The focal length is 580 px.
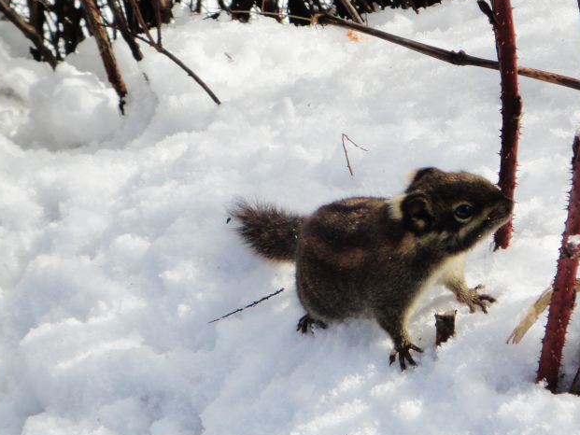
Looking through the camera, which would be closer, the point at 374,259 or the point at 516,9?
the point at 374,259

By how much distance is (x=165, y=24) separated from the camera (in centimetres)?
457

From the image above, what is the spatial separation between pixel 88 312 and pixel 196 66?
1943mm

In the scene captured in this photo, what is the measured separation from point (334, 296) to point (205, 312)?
61 centimetres

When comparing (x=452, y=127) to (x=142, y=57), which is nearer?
(x=452, y=127)

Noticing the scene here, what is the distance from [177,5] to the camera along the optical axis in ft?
16.3

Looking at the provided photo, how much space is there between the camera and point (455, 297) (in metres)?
2.57

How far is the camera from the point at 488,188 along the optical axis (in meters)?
2.32

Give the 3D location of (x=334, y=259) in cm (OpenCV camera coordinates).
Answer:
(20, 18, 256)

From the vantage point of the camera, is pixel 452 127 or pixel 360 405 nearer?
pixel 360 405

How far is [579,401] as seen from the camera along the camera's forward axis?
1.68 m

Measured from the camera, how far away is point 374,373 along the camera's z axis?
2160 mm

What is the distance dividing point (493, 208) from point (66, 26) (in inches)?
150

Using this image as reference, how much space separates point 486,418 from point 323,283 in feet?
3.08

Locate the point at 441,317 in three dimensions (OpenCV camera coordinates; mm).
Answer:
(565, 374, 2135)

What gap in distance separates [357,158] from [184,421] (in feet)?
5.48

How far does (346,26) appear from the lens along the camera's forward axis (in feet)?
7.03

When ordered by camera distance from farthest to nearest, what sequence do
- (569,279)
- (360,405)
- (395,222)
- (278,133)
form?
(278,133), (395,222), (360,405), (569,279)

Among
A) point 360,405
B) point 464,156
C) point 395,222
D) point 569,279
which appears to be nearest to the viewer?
point 569,279

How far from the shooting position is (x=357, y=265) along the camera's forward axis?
2.52 metres

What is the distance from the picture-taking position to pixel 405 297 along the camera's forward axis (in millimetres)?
2363

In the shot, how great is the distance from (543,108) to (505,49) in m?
1.26

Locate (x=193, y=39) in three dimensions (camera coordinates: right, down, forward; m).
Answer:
(-0.67, -1.26, 4.19)
